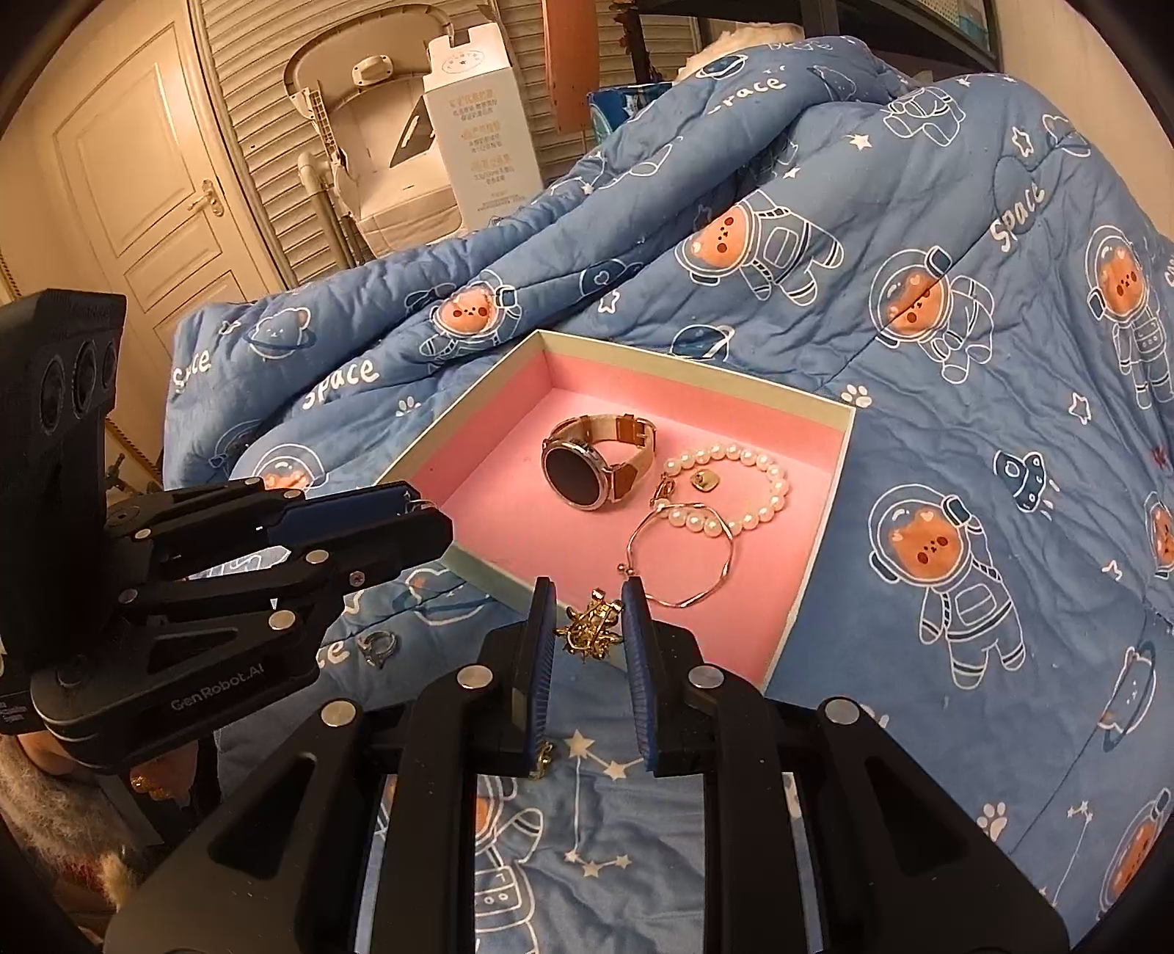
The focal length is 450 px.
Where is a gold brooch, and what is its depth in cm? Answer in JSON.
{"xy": [588, 634], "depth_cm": 12.3}
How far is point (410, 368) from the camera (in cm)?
32.3
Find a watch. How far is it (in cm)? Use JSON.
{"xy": [577, 468], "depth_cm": 22.5}
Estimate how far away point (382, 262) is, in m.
0.33
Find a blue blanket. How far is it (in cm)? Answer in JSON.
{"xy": [935, 260], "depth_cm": 20.6}
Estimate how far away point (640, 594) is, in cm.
11.2
